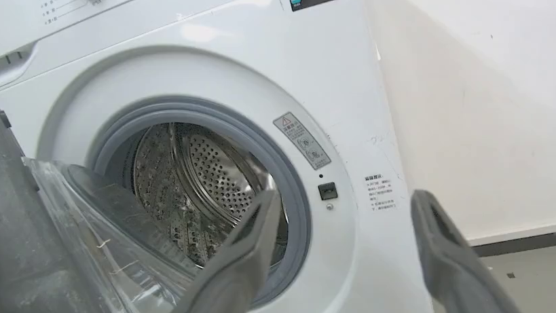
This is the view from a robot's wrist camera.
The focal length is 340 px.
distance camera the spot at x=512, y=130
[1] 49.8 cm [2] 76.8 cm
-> 2
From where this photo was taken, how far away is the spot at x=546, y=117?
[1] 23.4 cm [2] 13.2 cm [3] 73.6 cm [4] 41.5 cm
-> 3
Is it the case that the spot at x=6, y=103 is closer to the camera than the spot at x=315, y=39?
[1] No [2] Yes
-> 1
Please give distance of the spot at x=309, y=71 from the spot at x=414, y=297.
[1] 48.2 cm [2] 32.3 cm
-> 2
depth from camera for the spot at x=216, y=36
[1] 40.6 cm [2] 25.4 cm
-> 1
